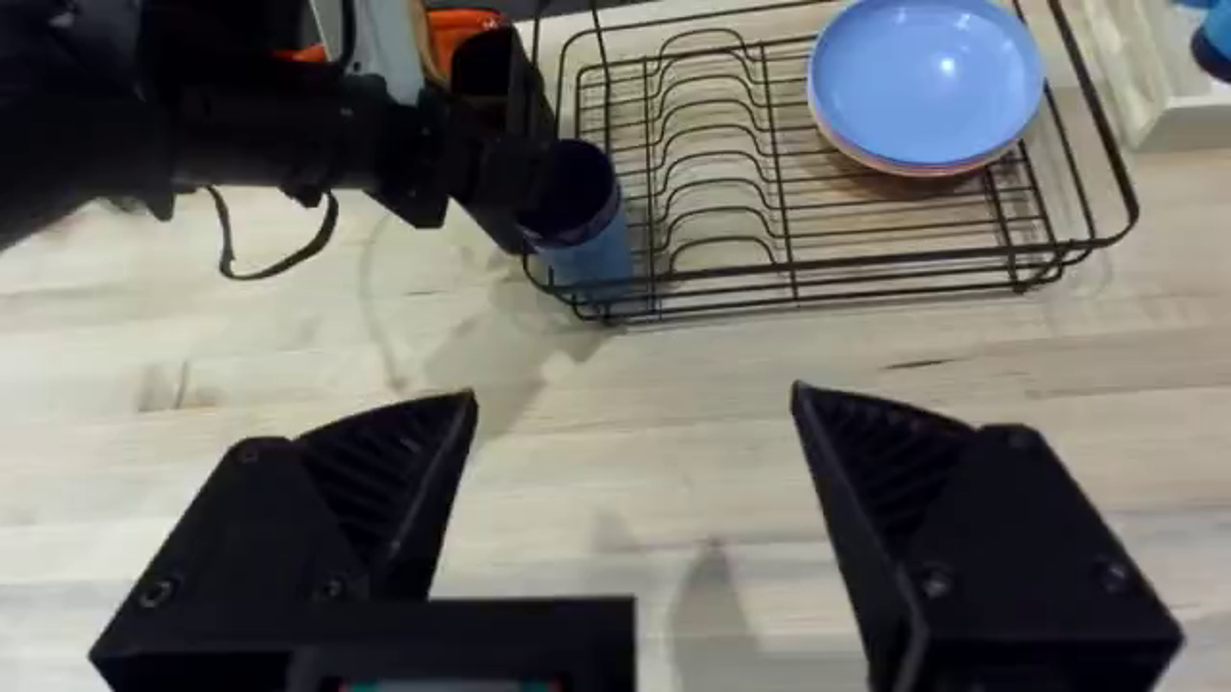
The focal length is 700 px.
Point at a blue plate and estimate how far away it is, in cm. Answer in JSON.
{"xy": [926, 68], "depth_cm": 58.1}
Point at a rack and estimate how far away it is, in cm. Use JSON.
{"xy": [772, 227], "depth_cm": 58.0}
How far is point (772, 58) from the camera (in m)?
0.651
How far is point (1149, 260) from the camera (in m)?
0.520
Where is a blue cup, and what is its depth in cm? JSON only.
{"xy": [574, 227], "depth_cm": 45.7}
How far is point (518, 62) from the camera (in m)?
0.538
